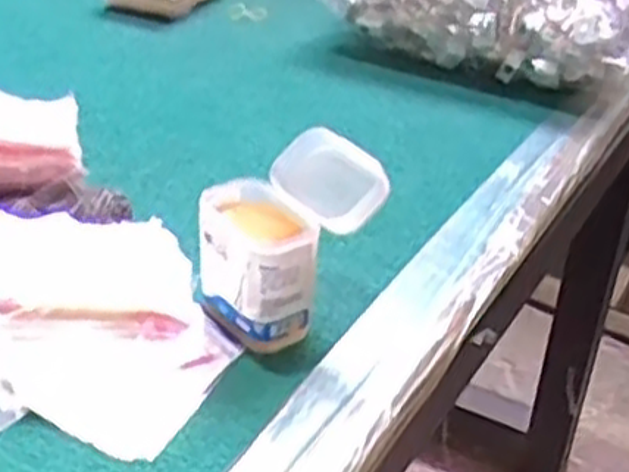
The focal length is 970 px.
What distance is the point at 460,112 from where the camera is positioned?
0.807 metres

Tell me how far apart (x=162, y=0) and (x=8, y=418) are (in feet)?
1.734

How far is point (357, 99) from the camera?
30.88 inches

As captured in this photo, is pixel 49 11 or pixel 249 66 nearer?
pixel 249 66

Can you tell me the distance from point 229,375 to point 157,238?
0.109 m

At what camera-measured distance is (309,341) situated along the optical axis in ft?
1.726

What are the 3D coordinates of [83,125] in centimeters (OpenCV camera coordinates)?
(-17.0, -8.1, 72.6)

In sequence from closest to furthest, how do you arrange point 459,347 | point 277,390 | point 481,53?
point 277,390
point 459,347
point 481,53

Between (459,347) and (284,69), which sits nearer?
(459,347)

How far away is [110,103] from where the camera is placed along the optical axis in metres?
0.763

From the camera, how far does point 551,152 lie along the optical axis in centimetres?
76.5

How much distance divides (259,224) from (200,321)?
0.060 m

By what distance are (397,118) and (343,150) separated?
24.4 centimetres

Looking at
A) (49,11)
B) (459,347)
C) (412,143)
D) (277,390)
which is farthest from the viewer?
(49,11)

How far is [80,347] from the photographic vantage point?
1.647 feet

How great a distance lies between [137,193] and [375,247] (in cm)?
16.2

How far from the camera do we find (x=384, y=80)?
0.834m

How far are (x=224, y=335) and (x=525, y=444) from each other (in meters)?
0.802

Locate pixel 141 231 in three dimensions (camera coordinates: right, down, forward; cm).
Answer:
(-10.0, -0.3, 56.8)

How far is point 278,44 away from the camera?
0.890 m

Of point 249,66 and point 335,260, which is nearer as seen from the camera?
point 335,260

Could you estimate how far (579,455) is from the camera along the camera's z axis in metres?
1.302

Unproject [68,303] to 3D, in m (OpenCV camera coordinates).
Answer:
(-0.126, 0.035, 0.507)
